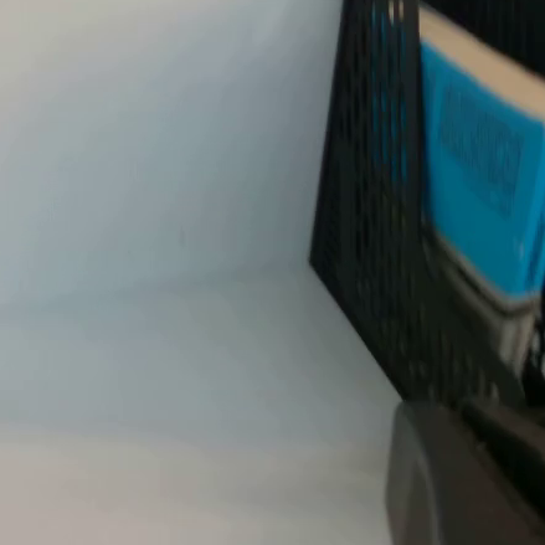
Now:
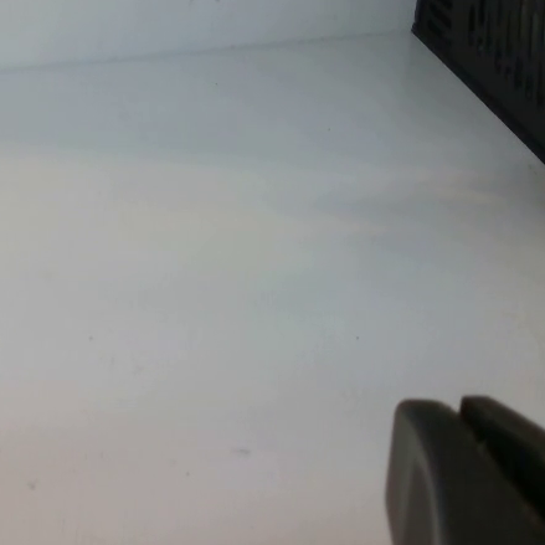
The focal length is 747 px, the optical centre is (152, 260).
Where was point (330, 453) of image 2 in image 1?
out of view
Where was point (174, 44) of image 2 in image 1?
[95, 289]
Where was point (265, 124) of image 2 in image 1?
[182, 390]
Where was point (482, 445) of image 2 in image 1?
on the gripper
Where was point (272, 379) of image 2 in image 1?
out of view
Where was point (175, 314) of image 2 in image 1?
out of view
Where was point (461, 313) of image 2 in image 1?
out of view
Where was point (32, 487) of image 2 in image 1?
out of view
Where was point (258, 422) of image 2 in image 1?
out of view
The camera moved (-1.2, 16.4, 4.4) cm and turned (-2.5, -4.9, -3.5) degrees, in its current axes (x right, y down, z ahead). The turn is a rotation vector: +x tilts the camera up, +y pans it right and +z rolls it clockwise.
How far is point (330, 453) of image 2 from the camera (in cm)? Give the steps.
Same point in image 1: out of view, so can't triangulate
Depth by eye ≈ 30.0 cm
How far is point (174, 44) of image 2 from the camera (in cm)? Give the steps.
Same point in image 1: (95, 289)
Lens distortion: small
Without the rotation = (95, 289) rotated by (2.5, 4.9, 3.5) degrees = (158, 255)
Disparity in y = 255 - 44 = 211 px
Pixels from centre = 255 - 260 = -5 px
Depth = (focal length · move down - pixels from centre · move ahead) / disparity = (747 · 16.4 - (-5) · 4.4) / 211 = (12250.8 - (-22)) / 211 = 12272.8 / 211 = 58.2 cm
